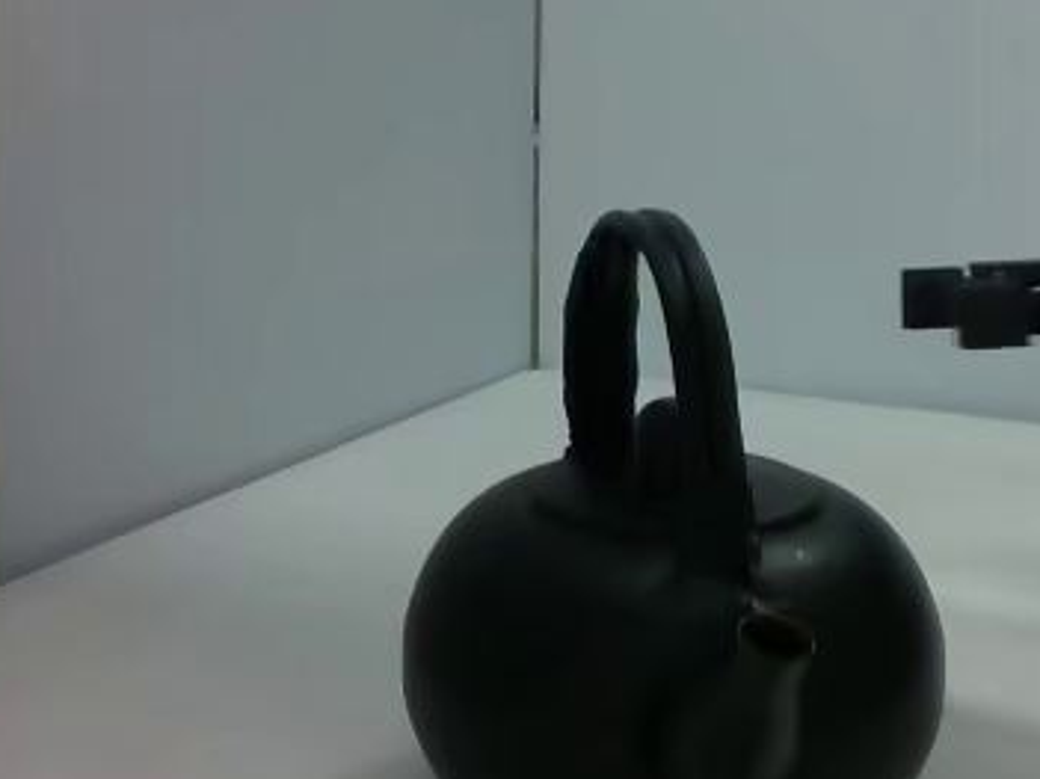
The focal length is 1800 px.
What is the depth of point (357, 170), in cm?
80.3
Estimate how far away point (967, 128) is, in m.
0.855
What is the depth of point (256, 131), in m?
0.734
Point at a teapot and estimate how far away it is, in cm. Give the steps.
Pixel: (674, 673)
Opposite edges: (495, 486), (940, 709)
Size in pixels = sqrt((940 - 495)^2 + (709 - 486)^2) = 498 px
True size: about 11.4 cm
Distance from the camera = focal length * true size / size in pixels = 1800 * 11.4 / 498 = 41.2 cm
